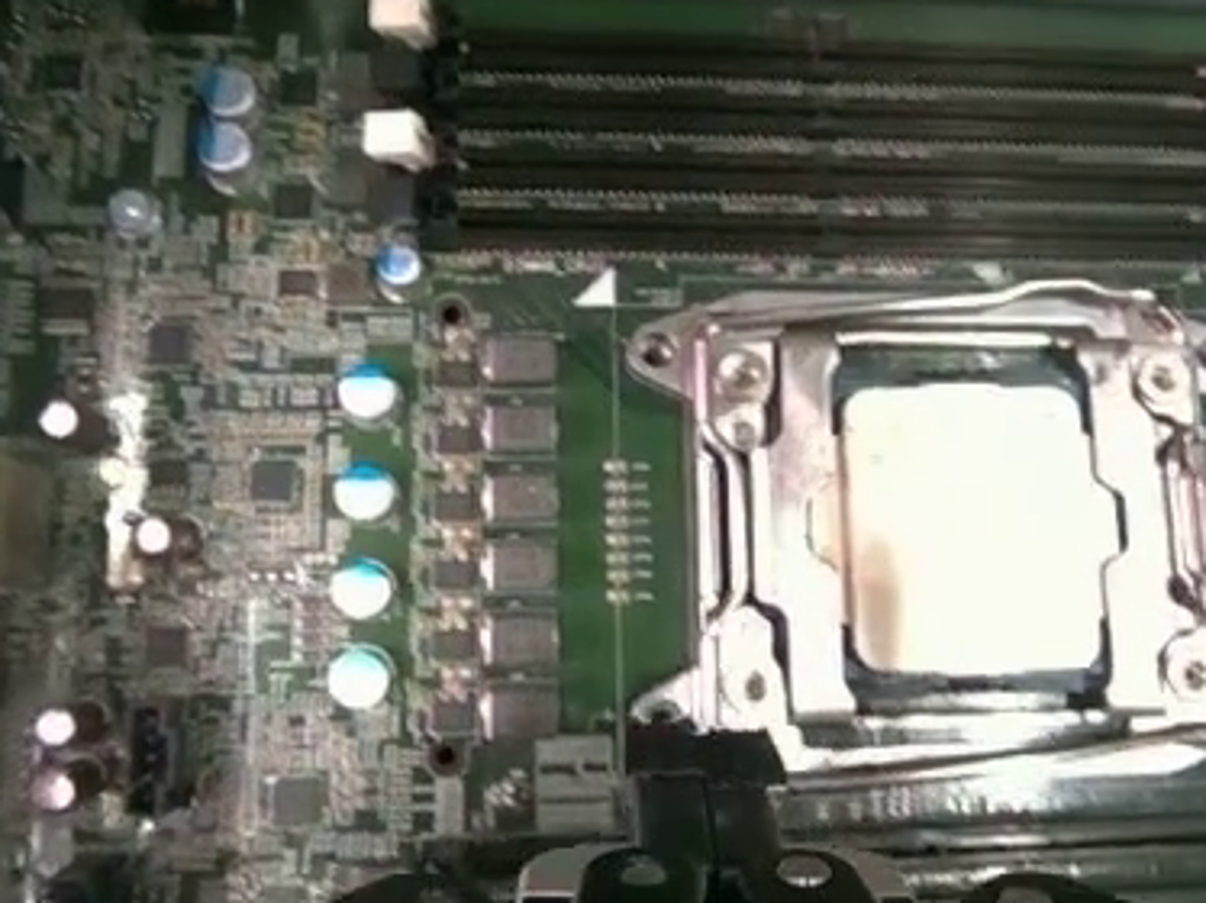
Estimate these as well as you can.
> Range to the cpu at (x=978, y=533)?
About 197 mm from the camera.
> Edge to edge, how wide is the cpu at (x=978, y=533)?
About 45 mm across.
